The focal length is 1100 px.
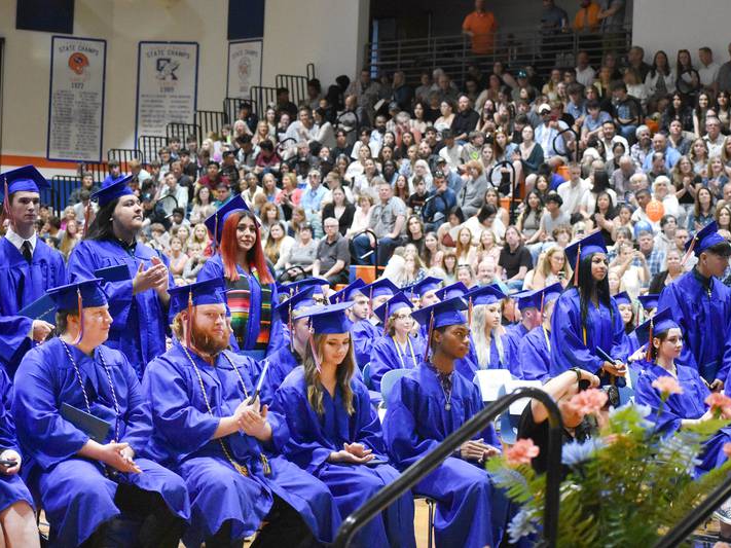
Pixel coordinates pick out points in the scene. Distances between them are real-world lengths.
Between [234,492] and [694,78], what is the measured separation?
12.1 meters

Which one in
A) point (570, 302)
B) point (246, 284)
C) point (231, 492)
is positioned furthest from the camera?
point (570, 302)

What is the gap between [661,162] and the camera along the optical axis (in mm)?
12706

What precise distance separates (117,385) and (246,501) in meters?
0.78

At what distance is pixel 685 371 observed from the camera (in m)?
6.72

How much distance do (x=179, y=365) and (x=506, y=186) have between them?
9946 mm

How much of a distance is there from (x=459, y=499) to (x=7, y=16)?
20.3 m

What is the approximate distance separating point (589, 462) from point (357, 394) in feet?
8.10

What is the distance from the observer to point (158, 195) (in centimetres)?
1780

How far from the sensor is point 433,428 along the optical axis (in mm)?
5310

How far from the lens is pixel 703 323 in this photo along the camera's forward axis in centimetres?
743

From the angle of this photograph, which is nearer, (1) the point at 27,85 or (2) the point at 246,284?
(2) the point at 246,284

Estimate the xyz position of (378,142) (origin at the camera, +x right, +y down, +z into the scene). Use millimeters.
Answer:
(205, -2021, 16954)

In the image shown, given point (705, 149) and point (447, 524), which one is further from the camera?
point (705, 149)

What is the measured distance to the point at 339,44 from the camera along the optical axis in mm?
21092

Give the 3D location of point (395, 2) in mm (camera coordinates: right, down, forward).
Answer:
(629, -5727, 23299)

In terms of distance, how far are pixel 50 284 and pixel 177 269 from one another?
7849 mm

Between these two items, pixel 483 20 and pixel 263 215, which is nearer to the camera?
pixel 263 215

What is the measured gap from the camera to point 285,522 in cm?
485

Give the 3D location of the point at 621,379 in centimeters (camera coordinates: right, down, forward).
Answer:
(159, 66, 687)

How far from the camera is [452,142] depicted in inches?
603

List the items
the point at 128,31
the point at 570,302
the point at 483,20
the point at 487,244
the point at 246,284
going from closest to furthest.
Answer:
the point at 246,284
the point at 570,302
the point at 487,244
the point at 483,20
the point at 128,31

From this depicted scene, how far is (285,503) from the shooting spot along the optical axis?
4.83 m
